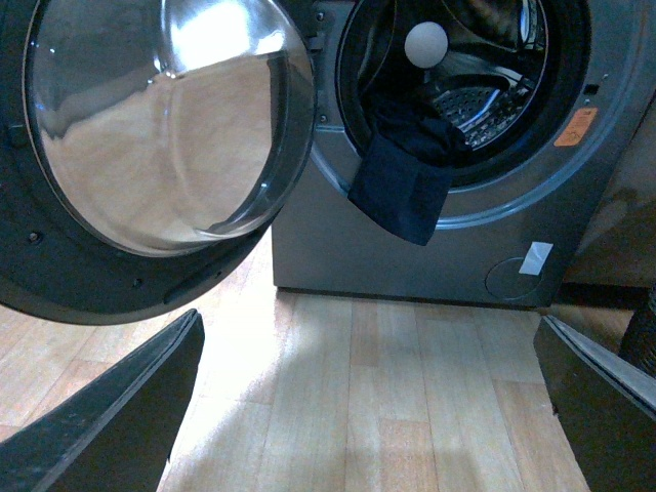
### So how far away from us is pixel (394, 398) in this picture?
I'd estimate 72.7 cm.

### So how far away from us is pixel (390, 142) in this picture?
I'd estimate 72.0 cm.

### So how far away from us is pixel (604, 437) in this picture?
I'd estimate 7.9 cm.

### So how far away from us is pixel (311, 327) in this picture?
I'd estimate 85.1 cm.

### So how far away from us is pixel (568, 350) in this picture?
I'd estimate 8.7 cm.

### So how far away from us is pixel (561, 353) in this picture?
I'd estimate 9.0 cm.

